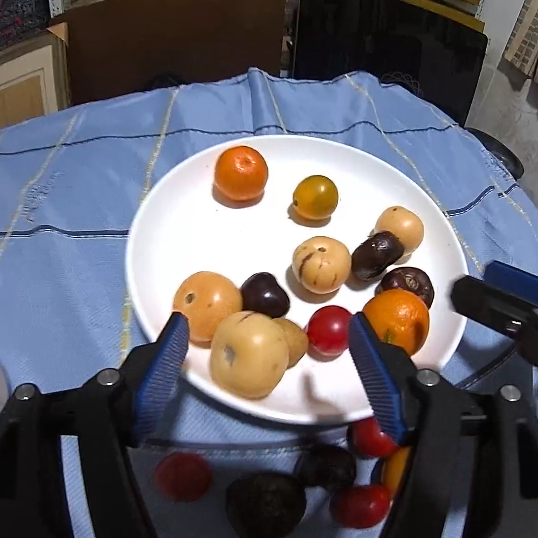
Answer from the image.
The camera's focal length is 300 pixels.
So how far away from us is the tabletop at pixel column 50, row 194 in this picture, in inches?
roughly 10.5 in

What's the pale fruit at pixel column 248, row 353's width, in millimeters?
roughly 39 mm

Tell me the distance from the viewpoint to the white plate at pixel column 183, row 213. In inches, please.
roughly 9.5 in

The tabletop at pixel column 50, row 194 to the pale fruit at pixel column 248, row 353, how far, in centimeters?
roughly 28.1 cm

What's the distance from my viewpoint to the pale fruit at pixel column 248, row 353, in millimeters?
roughly 135 mm

